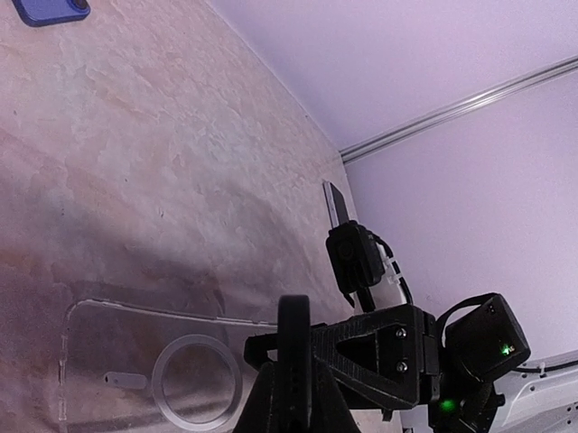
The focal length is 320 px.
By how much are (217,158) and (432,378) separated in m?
0.27

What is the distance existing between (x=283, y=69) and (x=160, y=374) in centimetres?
60.0

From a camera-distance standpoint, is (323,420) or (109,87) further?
(109,87)

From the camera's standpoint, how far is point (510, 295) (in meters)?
0.56

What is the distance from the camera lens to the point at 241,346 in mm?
239

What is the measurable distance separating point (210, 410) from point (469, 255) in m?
0.65

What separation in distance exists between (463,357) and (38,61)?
390mm

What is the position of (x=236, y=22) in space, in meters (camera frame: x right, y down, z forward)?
(-0.097, -0.349, 0.493)

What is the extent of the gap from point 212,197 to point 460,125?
0.75m

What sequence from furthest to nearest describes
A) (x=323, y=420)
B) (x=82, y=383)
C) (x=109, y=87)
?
(x=109, y=87) → (x=82, y=383) → (x=323, y=420)

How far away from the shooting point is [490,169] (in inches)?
26.59

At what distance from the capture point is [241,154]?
0.36 m

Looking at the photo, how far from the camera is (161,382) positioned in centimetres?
16.3

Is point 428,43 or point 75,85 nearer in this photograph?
point 75,85

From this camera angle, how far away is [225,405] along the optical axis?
0.20 m

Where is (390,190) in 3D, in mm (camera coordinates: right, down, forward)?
(263, -69, 807)

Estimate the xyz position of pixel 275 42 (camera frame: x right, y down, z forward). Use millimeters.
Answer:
(-29, -334, 549)

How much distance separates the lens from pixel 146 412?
0.474ft

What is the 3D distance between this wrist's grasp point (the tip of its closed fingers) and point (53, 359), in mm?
117

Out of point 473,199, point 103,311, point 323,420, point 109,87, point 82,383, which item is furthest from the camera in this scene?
point 473,199

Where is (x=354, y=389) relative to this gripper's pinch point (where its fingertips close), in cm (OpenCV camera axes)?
(3.4, 4.5, 6.3)

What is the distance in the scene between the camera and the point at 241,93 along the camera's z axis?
0.42 meters

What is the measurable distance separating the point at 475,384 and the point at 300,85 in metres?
0.63

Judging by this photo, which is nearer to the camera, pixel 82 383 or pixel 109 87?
pixel 82 383

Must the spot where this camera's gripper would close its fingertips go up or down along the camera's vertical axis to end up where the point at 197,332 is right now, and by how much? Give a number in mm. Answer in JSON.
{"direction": "down", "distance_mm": 29}

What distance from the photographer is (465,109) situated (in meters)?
0.75

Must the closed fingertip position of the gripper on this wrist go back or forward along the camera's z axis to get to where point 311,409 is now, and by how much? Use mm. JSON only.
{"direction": "back", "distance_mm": 27}
